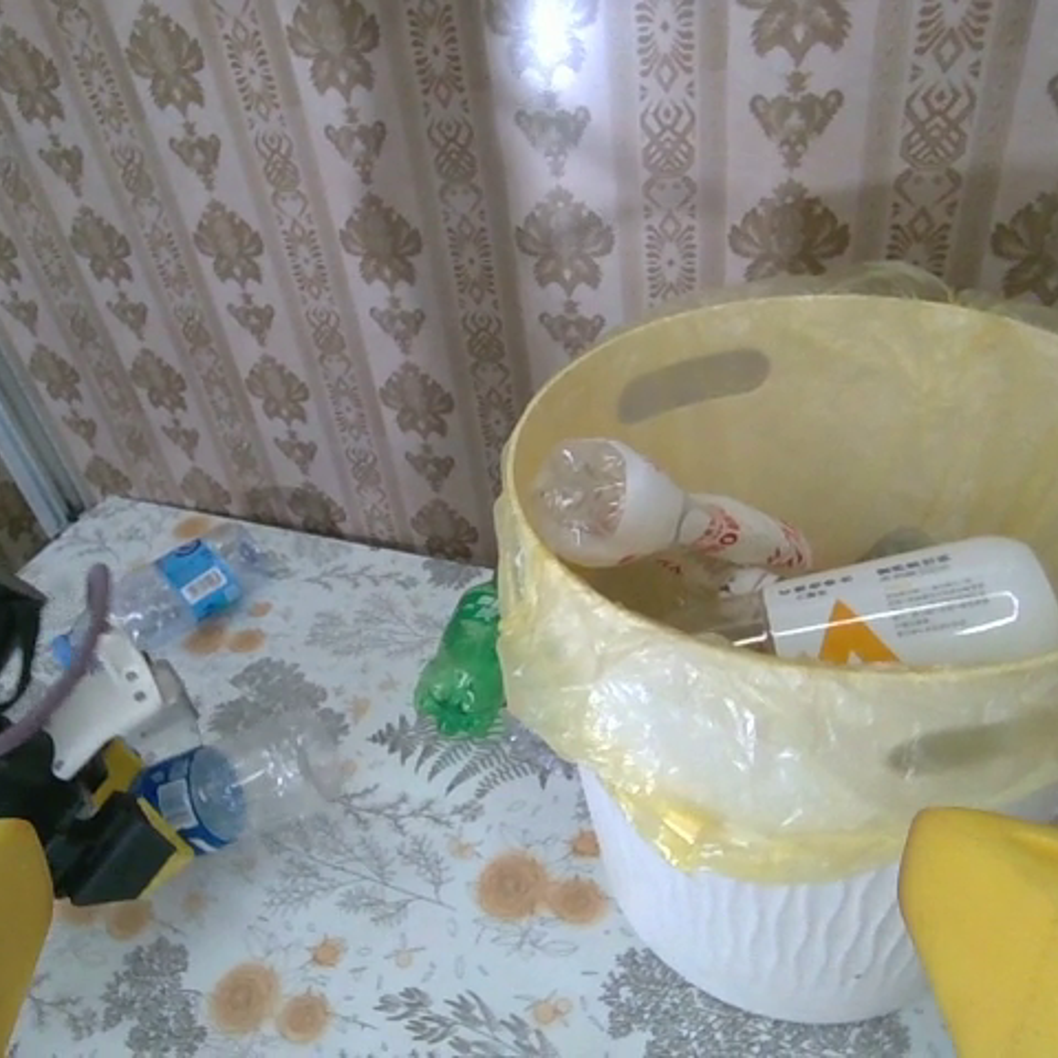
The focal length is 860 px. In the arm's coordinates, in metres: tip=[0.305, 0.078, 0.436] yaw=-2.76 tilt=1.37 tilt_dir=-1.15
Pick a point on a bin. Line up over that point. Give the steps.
Bin: at (770, 781)
Where the gripper would land: below the image
Gap right in the image ~ 0.072 m
Gap up in the image ~ 0.117 m
Image right, in the arm's axes = (cos(yaw), sin(yaw)) = (cos(-2.76), sin(-2.76)) = (-0.928, -0.372)
Image up, in the arm's axes = (-sin(yaw), cos(yaw)) = (0.372, -0.928)
Move = gap right * image right + gap up * image up = 0.072 * (-0.928, -0.372) + 0.117 * (0.372, -0.928) = (-0.023, -0.135) m
Goal = tip + move = (0.305, 0.078) + (-0.023, -0.135) = (0.282, -0.057) m
Length of the move = sqrt((-0.023)**2 + (-0.135)**2) = 0.137 m
Lined up already (within 0.02 m)? 0.137 >= 0.02, so no
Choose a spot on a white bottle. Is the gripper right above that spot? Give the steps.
White bottle: at (970, 600)
Where the gripper would land: below the image
Gap right in the image ~ 0.164 m
Gap up in the image ~ 0.183 m
Image right, in the arm's axes = (cos(yaw), sin(yaw)) = (cos(-2.76), sin(-2.76)) = (-0.928, -0.372)
Image up, in the arm's axes = (-sin(yaw), cos(yaw)) = (0.372, -0.928)
Move = gap right * image right + gap up * image up = 0.164 * (-0.928, -0.372) + 0.183 * (0.372, -0.928) = (-0.084, -0.231) m
Goal = tip + move = (0.305, 0.078) + (-0.084, -0.231) = (0.221, -0.153) m
Length of the move = sqrt((-0.084)**2 + (-0.231)**2) = 0.246 m
Lined up (within 0.02 m)? 0.246 >= 0.02, so no
